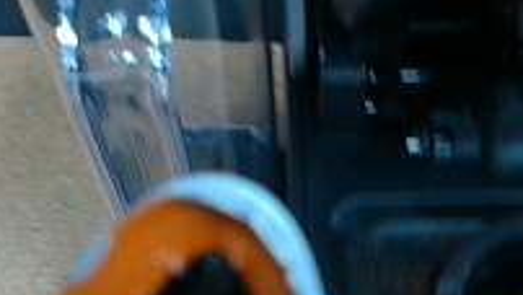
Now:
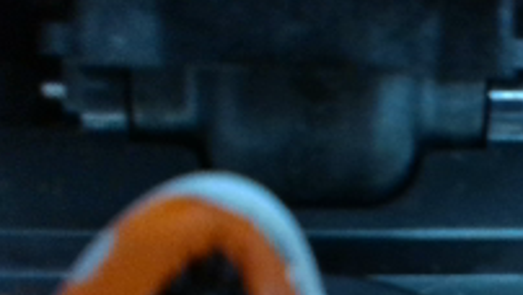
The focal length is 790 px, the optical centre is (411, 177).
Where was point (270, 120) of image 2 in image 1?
[515, 149]
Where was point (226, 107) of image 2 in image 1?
[496, 146]
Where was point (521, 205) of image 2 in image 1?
out of view
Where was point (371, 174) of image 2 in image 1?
out of view
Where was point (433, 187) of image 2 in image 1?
out of view
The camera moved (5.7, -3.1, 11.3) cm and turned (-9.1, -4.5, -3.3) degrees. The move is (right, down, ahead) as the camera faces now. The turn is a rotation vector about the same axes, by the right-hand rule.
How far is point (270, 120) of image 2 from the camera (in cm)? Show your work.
Same point in image 1: (515, 149)
Lens distortion: small
With the camera's turn undone = (515, 149) rotated by (9.1, 4.5, 3.3) degrees = (587, 28)
Parallax in x = 587 − 270 = 317 px
Pixels from centre = 587 − 411 = 176 px
Depth = (focal length × move right − pixels from centre × move ahead) / parallax = (790 × 5.7 − 176 × 11.3) / 317 = (4503 − 1988.8) / 317 = 2514.2 / 317 = 7.9 cm
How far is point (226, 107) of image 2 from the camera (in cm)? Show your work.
Same point in image 1: (496, 146)
Lens distortion: small
With the camera's turn undone = (496, 146) rotated by (9.1, 4.5, 3.3) degrees = (567, 24)
Parallax in x = 567 − 226 = 341 px
Pixels from centre = 567 − 411 = 156 px
Depth = (focal length × move right − pixels from centre × move ahead) / parallax = (790 × 5.7 − 156 × 11.3) / 341 = (4503 − 1762.8) / 341 = 2740.2 / 341 = 8.0 cm
